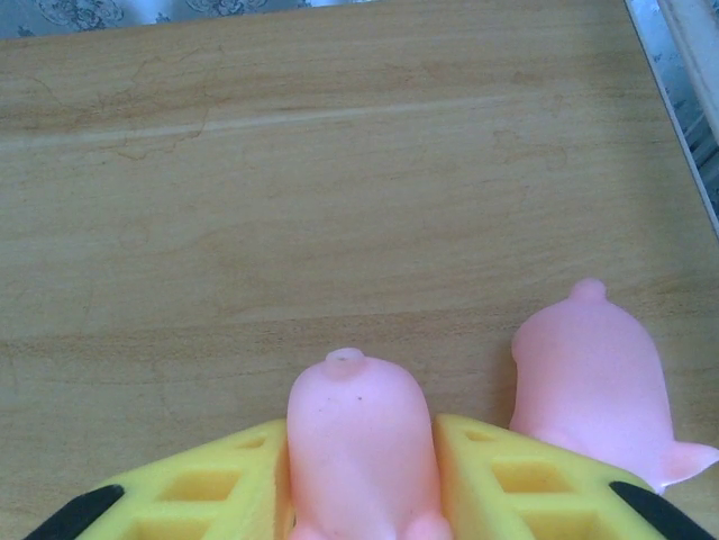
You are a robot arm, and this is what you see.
pixel (472,44) depth from viewpoint (centimeters) ... 15.2
pixel (380,267) z-depth (centimeters) ... 12.4
viewer distance to pixel (392,62) (centimeters) ... 15.2
